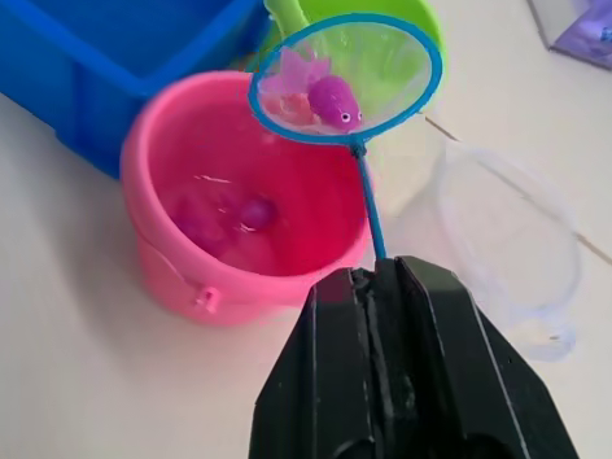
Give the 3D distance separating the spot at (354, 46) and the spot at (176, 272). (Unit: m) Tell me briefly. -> The spot at (176, 272) lies at a distance from the spot at (354, 46) of about 0.113 m.
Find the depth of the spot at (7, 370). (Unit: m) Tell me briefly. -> The spot at (7, 370) appears at a camera distance of 0.235 m.
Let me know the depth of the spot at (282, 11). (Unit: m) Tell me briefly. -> Relative to the camera, the spot at (282, 11) sits at a depth of 0.263 m.
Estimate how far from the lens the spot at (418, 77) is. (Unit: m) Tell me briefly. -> The spot at (418, 77) appears at a camera distance of 0.198 m.
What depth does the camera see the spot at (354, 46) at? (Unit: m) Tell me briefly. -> The spot at (354, 46) appears at a camera distance of 0.199 m.
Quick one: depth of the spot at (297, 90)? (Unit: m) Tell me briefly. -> The spot at (297, 90) has a depth from the camera of 0.203 m.
